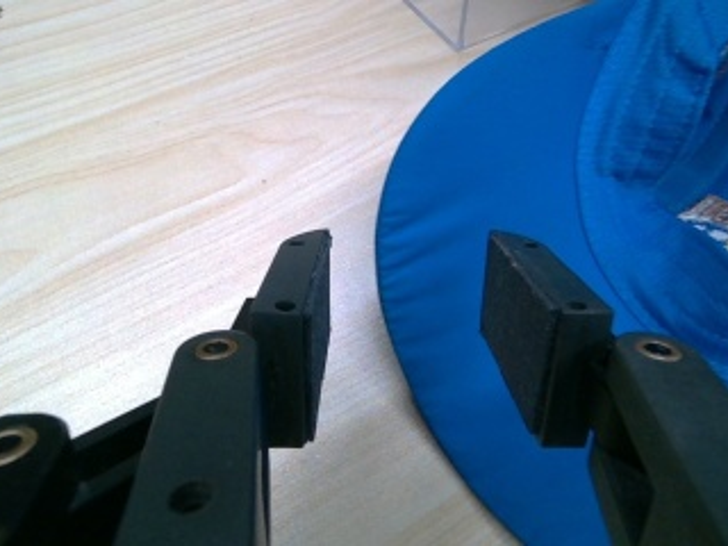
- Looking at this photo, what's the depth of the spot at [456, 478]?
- Roughly 5.0 inches
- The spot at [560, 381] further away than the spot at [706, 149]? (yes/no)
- No
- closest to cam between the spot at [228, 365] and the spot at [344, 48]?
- The spot at [228, 365]
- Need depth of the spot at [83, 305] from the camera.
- Roughly 6.1 inches
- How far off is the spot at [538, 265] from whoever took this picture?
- Roughly 3.3 inches
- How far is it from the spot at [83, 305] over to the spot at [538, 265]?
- Roughly 5.5 inches
